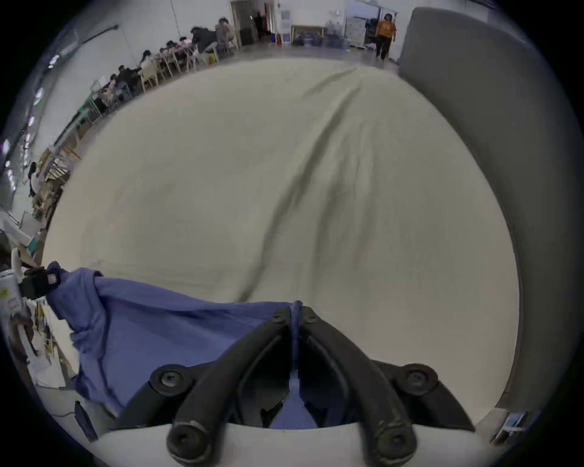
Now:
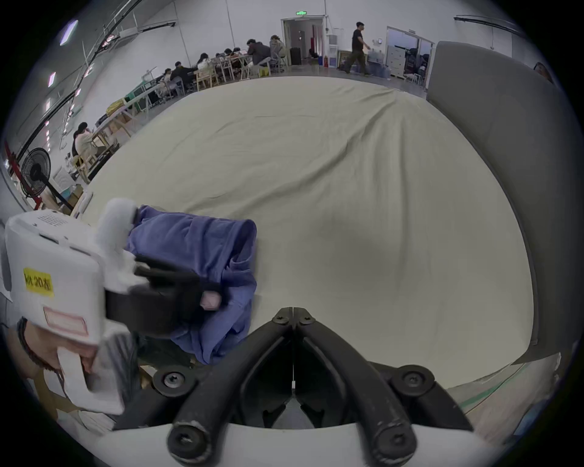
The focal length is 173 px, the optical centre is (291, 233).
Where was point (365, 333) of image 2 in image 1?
out of view
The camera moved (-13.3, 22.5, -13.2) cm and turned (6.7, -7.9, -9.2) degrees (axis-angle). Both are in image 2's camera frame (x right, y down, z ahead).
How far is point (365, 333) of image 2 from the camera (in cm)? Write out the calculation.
In image 1: out of view, so can't triangulate
Estimated depth ~ 16.6 cm
